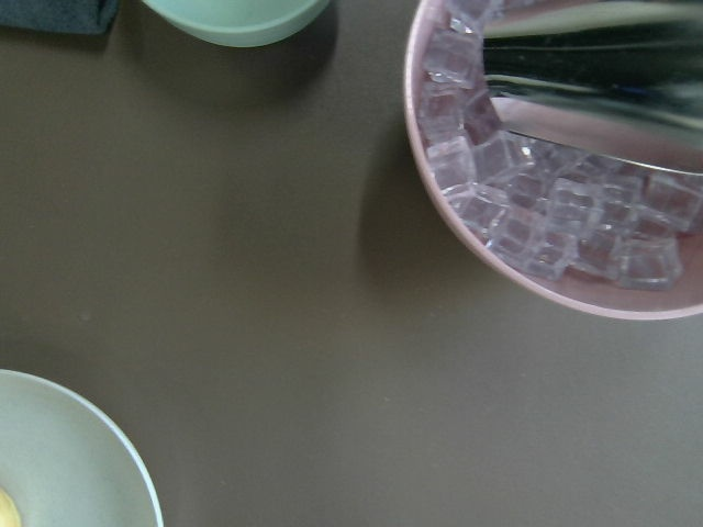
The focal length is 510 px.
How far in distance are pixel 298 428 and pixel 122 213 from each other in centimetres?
17.5

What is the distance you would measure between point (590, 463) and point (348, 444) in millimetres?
153

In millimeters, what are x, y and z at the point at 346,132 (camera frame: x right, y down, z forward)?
(-4, -84, 329)

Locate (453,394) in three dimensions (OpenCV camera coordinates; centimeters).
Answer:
(6.3, 8.4, 32.1)

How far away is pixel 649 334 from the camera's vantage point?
1.072 ft

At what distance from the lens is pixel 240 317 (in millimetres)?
319

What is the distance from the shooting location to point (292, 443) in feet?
1.03

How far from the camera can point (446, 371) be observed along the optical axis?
1.054ft

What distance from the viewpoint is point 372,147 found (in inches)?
12.94

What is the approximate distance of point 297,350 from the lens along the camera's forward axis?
0.32 meters

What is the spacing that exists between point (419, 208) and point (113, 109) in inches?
8.12

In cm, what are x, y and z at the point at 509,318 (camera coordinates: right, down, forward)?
(10.0, 3.7, 32.5)

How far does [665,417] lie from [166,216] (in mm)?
343

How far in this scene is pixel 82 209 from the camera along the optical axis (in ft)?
1.05

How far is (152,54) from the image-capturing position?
0.33 m

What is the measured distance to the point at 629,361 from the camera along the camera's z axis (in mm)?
325

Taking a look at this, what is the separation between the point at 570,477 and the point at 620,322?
103mm

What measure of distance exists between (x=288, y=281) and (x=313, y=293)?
18 mm
